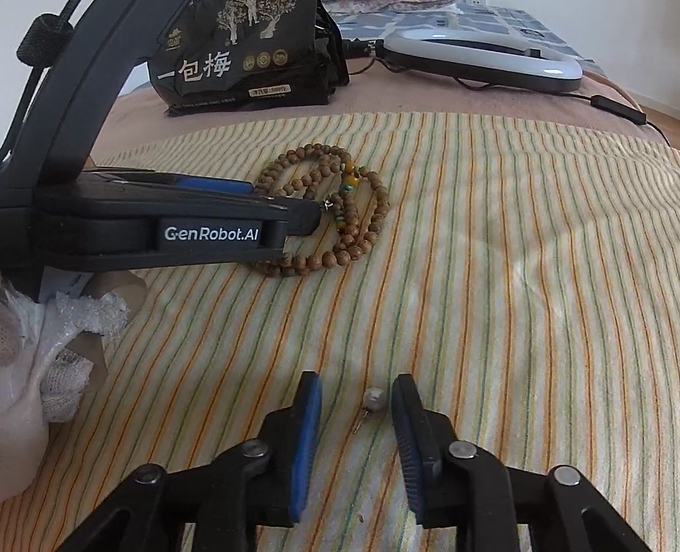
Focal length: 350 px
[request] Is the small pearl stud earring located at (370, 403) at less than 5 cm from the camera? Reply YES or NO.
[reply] NO.
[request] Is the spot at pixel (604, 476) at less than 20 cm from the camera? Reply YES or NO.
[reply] YES.
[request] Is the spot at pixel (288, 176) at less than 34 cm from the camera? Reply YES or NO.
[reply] YES.
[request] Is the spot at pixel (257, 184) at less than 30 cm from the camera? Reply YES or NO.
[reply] YES.
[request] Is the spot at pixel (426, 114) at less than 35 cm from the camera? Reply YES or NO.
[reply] YES.
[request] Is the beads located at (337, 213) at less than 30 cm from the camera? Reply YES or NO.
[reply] YES.
